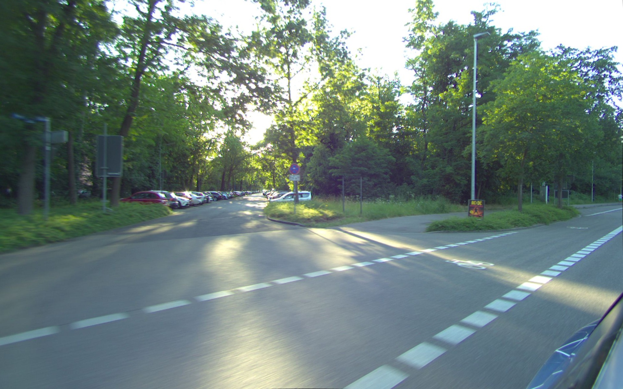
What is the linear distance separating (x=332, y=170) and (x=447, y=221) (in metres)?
19.9

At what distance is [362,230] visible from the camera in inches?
546

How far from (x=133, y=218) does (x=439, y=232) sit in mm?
14996

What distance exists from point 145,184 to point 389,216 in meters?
30.1

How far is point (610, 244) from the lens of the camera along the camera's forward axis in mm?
9485

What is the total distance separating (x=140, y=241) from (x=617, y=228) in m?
18.8

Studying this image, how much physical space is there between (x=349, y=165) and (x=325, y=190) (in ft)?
34.5

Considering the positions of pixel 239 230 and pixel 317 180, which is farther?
pixel 317 180

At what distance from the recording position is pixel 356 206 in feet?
66.6

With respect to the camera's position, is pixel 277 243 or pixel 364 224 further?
pixel 364 224

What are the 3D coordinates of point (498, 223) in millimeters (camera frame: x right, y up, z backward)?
(8214, -1371, -13836)

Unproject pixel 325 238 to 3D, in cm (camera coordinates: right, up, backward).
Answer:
(61, -155, -1102)

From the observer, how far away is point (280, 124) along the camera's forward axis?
78.4ft

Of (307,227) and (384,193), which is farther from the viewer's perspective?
(384,193)

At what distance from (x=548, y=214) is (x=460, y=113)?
1217 centimetres

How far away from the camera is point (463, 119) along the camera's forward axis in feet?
100

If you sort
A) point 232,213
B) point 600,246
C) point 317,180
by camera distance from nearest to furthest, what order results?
point 600,246 → point 232,213 → point 317,180

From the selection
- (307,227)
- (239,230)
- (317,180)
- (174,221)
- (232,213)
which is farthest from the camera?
(317,180)

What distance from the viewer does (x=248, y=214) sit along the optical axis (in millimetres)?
22951

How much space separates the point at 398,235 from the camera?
1198cm

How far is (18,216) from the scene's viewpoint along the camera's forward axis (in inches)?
431

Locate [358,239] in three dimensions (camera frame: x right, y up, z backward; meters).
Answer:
(1.73, -1.57, -10.81)

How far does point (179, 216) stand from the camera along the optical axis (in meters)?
20.8
